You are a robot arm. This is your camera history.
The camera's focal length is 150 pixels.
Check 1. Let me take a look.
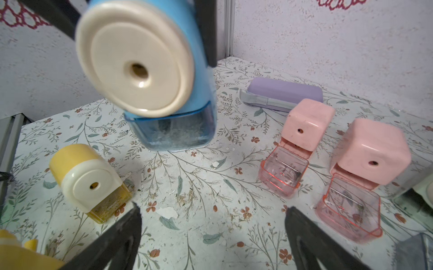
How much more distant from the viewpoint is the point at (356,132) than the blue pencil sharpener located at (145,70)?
My estimate is 129 millimeters.

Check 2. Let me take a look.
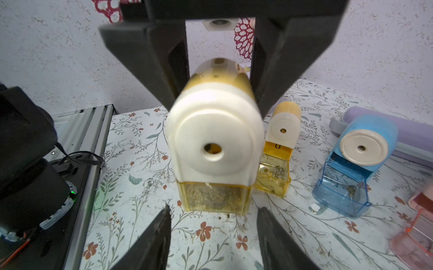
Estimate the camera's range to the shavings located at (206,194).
Somewhere near 91 millimeters.

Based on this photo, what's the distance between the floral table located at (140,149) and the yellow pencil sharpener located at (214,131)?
It's about 281 millimeters.

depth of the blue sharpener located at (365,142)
Its depth is about 203 millimeters.

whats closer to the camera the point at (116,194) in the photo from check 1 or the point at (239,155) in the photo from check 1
Closer: the point at (116,194) in the photo from check 1

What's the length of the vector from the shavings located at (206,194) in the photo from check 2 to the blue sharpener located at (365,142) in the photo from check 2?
About 238 millimeters.

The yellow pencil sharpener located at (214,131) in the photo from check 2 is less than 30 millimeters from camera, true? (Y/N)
N

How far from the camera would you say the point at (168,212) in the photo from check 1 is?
Roughly 209 millimeters.

